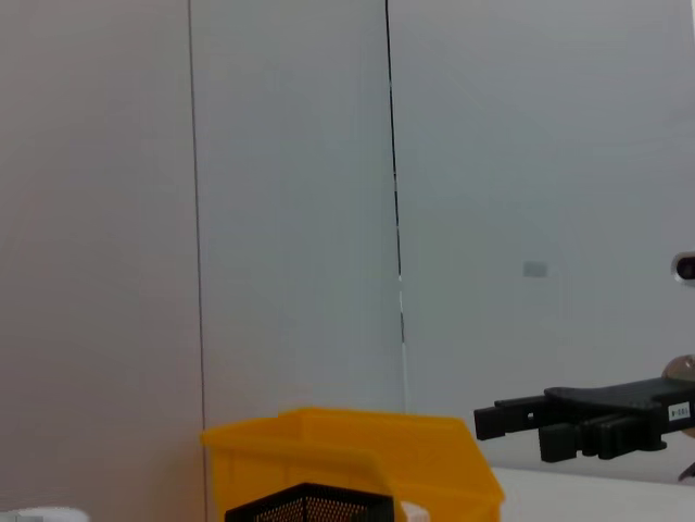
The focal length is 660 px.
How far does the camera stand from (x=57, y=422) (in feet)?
1.648

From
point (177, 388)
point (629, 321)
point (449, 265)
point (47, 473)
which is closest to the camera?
point (47, 473)

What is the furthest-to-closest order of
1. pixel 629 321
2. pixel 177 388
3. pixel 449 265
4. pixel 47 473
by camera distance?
1. pixel 449 265
2. pixel 629 321
3. pixel 177 388
4. pixel 47 473

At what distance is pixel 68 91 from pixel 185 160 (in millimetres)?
124

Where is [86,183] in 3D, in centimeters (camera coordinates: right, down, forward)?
(-20.5, -6.5, 53.8)

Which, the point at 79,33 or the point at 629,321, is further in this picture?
the point at 629,321

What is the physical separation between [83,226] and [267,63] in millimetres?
320

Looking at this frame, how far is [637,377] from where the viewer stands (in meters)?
0.797

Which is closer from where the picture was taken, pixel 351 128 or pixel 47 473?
pixel 47 473

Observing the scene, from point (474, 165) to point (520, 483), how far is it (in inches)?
16.60

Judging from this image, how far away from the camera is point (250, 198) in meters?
0.704

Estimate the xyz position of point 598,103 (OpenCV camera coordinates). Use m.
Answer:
(0.328, -0.203, 0.846)

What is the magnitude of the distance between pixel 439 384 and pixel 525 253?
21.8 cm

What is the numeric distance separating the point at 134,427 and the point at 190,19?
1.284 ft

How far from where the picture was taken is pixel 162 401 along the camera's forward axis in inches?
23.03

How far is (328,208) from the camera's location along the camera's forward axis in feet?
2.721

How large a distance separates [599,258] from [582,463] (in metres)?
0.257

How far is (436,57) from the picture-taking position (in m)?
0.975

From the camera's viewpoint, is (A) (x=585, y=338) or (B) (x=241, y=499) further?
(A) (x=585, y=338)

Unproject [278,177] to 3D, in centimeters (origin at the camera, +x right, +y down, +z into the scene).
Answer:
(-7.0, -9.7, 74.8)

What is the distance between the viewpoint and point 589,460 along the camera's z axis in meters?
0.827

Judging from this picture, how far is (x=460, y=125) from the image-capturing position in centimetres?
94.4

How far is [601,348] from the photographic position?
0.821 m
